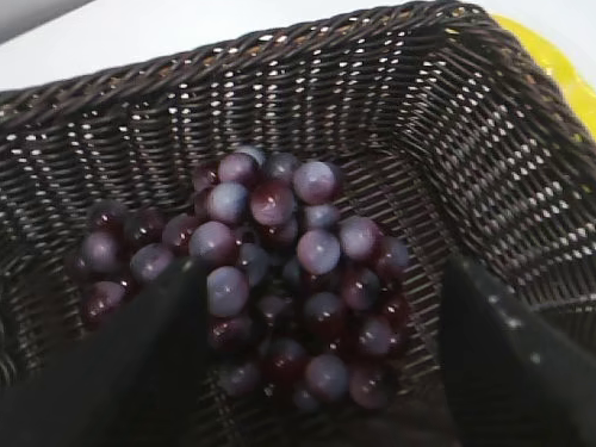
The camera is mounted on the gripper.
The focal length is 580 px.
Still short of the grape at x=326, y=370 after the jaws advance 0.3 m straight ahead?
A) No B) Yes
A
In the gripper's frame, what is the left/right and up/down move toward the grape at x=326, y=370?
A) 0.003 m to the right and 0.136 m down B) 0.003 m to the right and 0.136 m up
A
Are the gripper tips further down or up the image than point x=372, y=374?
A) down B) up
B
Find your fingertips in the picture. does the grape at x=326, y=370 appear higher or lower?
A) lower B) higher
A
